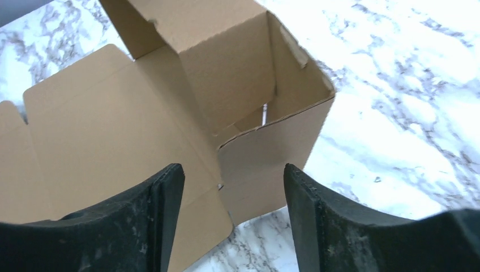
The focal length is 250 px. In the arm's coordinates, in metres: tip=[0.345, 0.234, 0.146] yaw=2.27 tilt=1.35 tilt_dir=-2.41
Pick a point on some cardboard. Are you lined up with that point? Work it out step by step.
Cardboard: pixel (127, 116)
Where the gripper would land if it went straight down: (255, 210)
Gap right in the picture ≈ -0.180 m
Gap up in the picture ≈ 0.137 m
Picture right, in the arm's axes = (cos(yaw), sin(yaw)) = (cos(2.27), sin(2.27)) = (-0.644, 0.765)
Picture up, in the arm's axes = (-sin(yaw), cos(yaw)) = (-0.765, -0.644)
Move = gap right × picture right + gap up × picture up = -0.180 × (-0.644, 0.765) + 0.137 × (-0.765, -0.644) = (0.011, -0.226) m
Goal = tip + move = (0.345, 0.234) + (0.011, -0.226) = (0.356, 0.008) m
Length of the move = √(0.011² + (-0.226)²) = 0.226 m
Lined up (within 0.02 m)? 0.226 ≥ 0.02, so no
